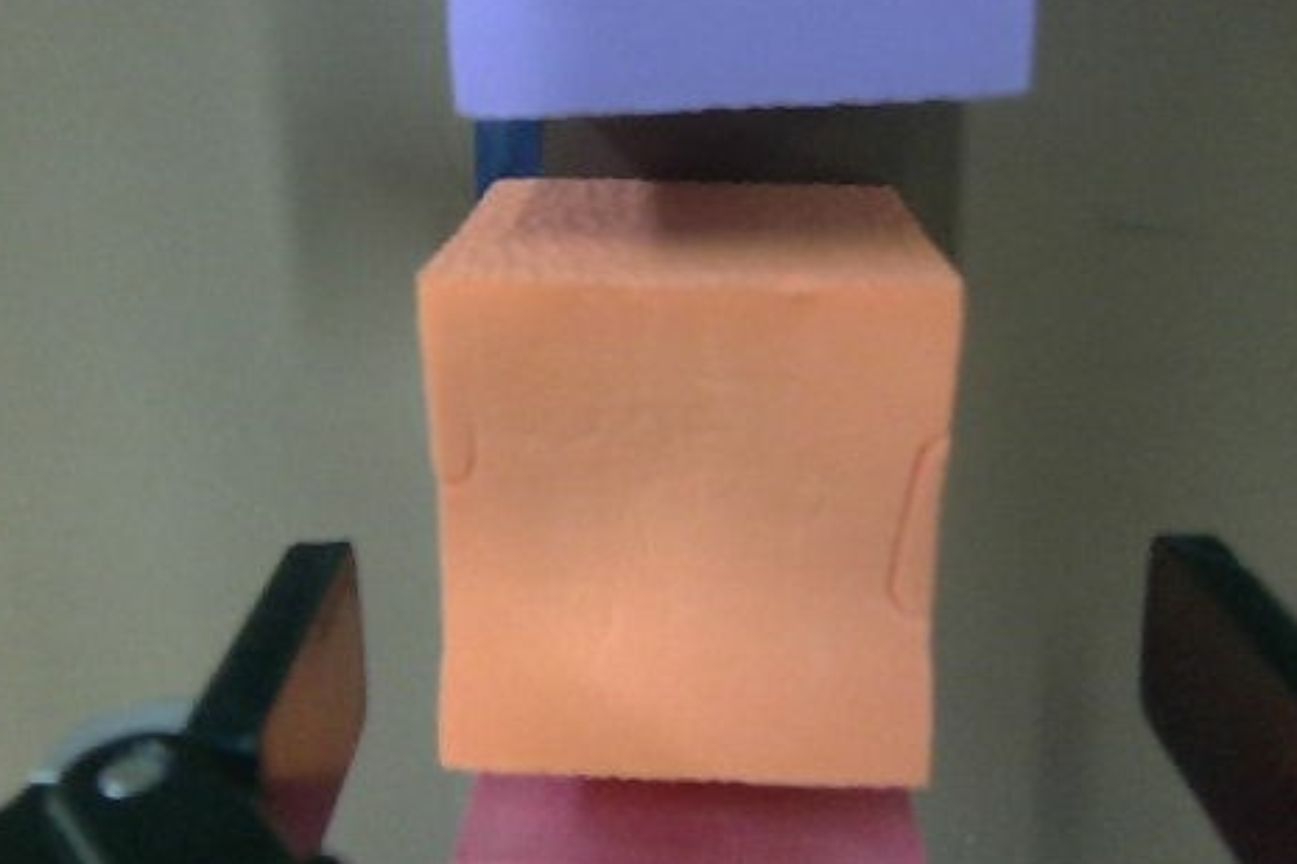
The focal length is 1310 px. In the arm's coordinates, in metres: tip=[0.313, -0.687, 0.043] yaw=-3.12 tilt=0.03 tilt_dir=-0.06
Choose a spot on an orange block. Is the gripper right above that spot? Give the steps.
Orange block: pixel (694, 384)
Going straight down, the gripper lands at: (751, 565)
Error right in the picture ≈ -0.006 m
Error up in the picture ≈ 0.028 m
Picture right, in the arm's axes = (cos(yaw), sin(yaw)) = (cos(-3.12), sin(-3.12)) = (-1.000, -0.022)
Picture up, in the arm's axes = (-sin(yaw), cos(yaw)) = (0.022, -1.000)
Move = error right * picture right + error up * picture up = -0.006 * (-1.000, -0.022) + 0.028 * (0.022, -1.000) = (0.007, -0.028) m
Goal = tip + move = (0.313, -0.687) + (0.007, -0.028) = (0.320, -0.715) m
Length of the move = sqrt(0.007^2 + (-0.028)^2) = 0.029 m
Lined up (within 0.02 m)? 0.029 >= 0.02, so no
